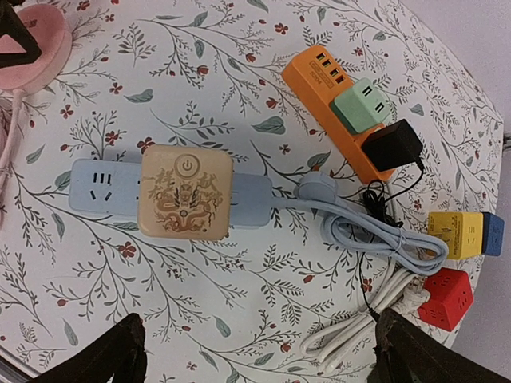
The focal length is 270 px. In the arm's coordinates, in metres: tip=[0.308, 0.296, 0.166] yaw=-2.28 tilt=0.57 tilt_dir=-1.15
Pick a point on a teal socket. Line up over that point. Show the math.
Teal socket: pixel (361, 108)
Spot straight below the gripper: (214, 261)
Offset right in the image: about 0.118 m
Offset up in the image: about 0.130 m
Image right, in the arm's axes = (cos(yaw), sin(yaw)) = (cos(-2.28), sin(-2.28)) = (-0.651, -0.759)
Image up, in the arm's axes = (-sin(yaw), cos(yaw)) = (0.759, -0.651)
Move = offset right * image right + offset up * image up = 0.118 * (-0.651, -0.759) + 0.130 * (0.759, -0.651) = (0.022, -0.174) m
New position = tip + move = (0.308, 0.296) + (0.022, -0.174) = (0.330, 0.122) m
Distance to move = sqrt(0.022^2 + (-0.174)^2) = 0.175 m
Lined up before moving (within 0.02 m)? 0.175 >= 0.02, so no
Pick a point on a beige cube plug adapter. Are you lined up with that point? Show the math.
Beige cube plug adapter: pixel (185, 181)
Spot straight below the gripper: (214, 261)
Offset right in the image: about -0.024 m
Offset up in the image: about 0.064 m
Image right, in the arm's axes = (cos(yaw), sin(yaw)) = (cos(-2.28), sin(-2.28)) = (-0.651, -0.759)
Image up, in the arm's axes = (-sin(yaw), cos(yaw)) = (0.759, -0.651)
Move = offset right * image right + offset up * image up = -0.024 * (-0.651, -0.759) + 0.064 * (0.759, -0.651) = (0.064, -0.023) m
New position = tip + move = (0.308, 0.296) + (0.064, -0.023) = (0.372, 0.273) m
Distance to move = sqrt(0.064^2 + (-0.023)^2) = 0.068 m
Lined up (within 0.02 m)? 0.068 >= 0.02, so no
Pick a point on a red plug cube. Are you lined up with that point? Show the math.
Red plug cube: pixel (451, 299)
Spot straight below the gripper: (214, 261)
Offset right in the image: about 0.266 m
Offset up in the image: about -0.072 m
Image right, in the arm's axes = (cos(yaw), sin(yaw)) = (cos(-2.28), sin(-2.28)) = (-0.651, -0.759)
Image up, in the arm's axes = (-sin(yaw), cos(yaw)) = (0.759, -0.651)
Move = offset right * image right + offset up * image up = 0.266 * (-0.651, -0.759) + (-0.072) * (0.759, -0.651) = (-0.228, -0.155) m
New position = tip + move = (0.308, 0.296) + (-0.228, -0.155) = (0.080, 0.141) m
Distance to move = sqrt((-0.228)^2 + (-0.155)^2) = 0.276 m
Lined up (within 0.02 m)? 0.276 >= 0.02, so no
